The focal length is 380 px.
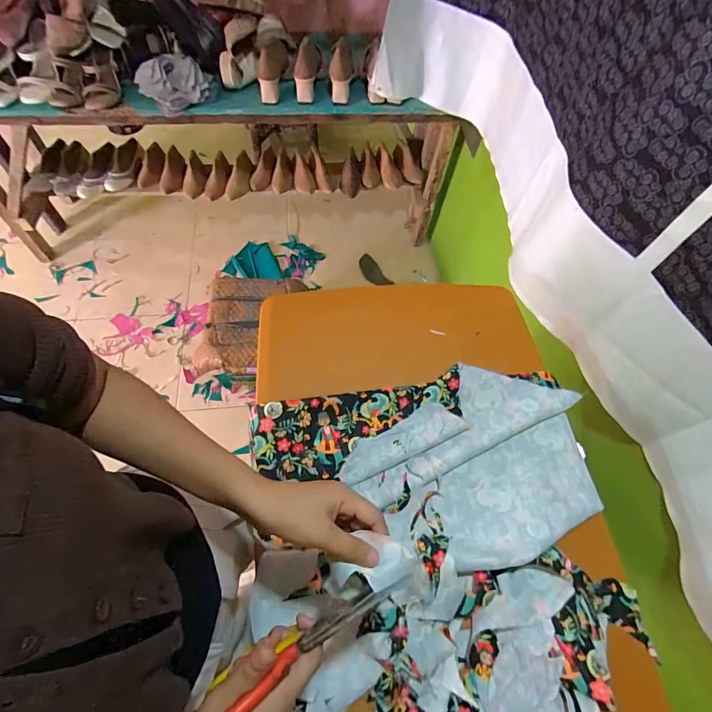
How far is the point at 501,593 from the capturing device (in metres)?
0.489

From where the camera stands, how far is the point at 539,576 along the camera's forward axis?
501mm

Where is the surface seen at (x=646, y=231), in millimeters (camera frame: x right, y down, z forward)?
(428, -184, 564)

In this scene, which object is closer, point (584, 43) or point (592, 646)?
point (592, 646)

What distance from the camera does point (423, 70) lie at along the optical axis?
1.047 metres

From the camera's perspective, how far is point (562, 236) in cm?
70.2

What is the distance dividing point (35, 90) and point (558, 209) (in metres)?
1.333

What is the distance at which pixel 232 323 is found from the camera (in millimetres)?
1154

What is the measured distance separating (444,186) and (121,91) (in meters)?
1.026

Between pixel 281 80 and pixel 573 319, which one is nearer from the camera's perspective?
pixel 573 319

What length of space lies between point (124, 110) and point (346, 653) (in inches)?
52.42

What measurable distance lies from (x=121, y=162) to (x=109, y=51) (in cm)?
45.5

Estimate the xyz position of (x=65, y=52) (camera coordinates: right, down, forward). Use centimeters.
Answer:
(-77.8, -81.4, 102.8)

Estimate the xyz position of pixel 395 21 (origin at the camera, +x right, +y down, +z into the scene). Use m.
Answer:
(0.101, -0.847, 0.970)

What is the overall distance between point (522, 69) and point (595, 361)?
73.3cm

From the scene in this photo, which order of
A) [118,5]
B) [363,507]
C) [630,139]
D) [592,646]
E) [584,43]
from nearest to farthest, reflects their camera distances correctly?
[363,507] < [592,646] < [630,139] < [584,43] < [118,5]

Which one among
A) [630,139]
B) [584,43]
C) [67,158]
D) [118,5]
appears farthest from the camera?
[67,158]

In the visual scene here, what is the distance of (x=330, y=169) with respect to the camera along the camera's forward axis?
1560mm

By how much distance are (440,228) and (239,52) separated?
3.009 ft

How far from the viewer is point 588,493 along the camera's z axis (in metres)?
0.559

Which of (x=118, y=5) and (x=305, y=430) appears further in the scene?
(x=118, y=5)

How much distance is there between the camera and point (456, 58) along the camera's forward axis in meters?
1.003

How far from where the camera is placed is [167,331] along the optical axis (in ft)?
4.596
